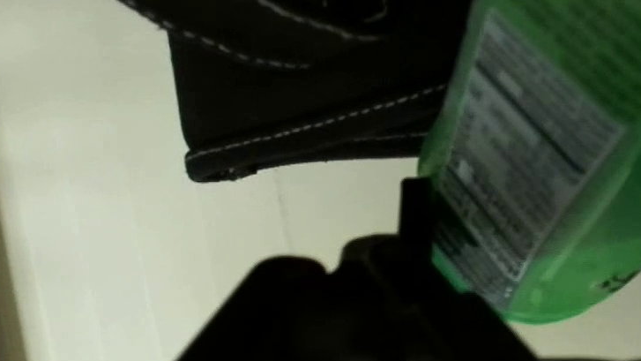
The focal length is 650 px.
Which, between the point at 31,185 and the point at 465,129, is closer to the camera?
the point at 465,129

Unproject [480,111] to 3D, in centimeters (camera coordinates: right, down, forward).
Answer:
(2.8, -1.2, 10.9)

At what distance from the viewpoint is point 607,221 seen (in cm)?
10.5

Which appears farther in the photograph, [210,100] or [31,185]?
[31,185]

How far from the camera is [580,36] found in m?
0.082

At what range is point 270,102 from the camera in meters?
0.256

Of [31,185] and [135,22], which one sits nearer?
[135,22]

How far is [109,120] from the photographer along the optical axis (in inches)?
22.07

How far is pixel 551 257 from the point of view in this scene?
0.385 feet

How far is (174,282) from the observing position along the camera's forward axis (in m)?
0.536

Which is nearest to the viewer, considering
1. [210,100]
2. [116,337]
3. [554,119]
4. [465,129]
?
[554,119]

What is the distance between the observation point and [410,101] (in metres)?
0.210

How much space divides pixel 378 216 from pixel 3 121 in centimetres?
41.8

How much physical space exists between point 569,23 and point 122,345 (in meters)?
0.566

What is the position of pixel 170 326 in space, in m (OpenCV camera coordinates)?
(-0.116, 0.115, 0.546)

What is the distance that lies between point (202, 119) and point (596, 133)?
0.689 feet

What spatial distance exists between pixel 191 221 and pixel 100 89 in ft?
0.467

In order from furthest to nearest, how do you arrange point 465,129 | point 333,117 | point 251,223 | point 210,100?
1. point 251,223
2. point 210,100
3. point 333,117
4. point 465,129

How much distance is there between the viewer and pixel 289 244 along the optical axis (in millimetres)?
455

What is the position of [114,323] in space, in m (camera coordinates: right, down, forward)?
(-0.172, 0.120, 0.591)

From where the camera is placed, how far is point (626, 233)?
108 mm

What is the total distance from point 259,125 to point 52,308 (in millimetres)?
463

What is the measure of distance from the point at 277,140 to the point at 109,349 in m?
0.415
